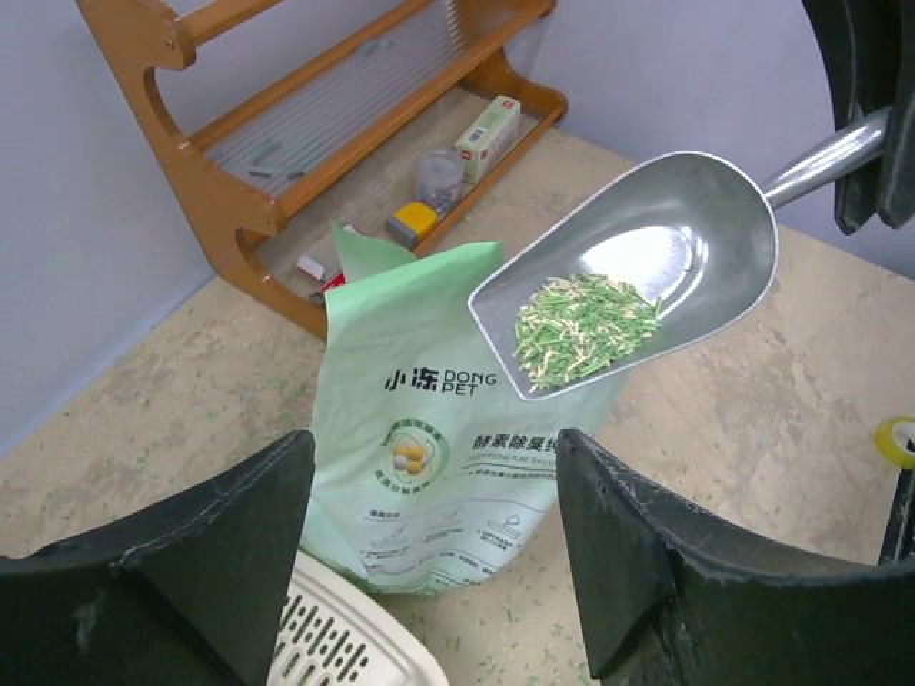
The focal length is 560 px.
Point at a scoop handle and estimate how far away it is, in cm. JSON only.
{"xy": [852, 146], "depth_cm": 24.4}
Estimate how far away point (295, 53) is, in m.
0.580
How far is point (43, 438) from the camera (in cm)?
52.1
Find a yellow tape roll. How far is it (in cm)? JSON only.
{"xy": [891, 432], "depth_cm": 52.5}
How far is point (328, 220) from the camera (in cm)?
67.5
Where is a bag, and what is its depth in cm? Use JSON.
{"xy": [433, 486], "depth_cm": 34.3}
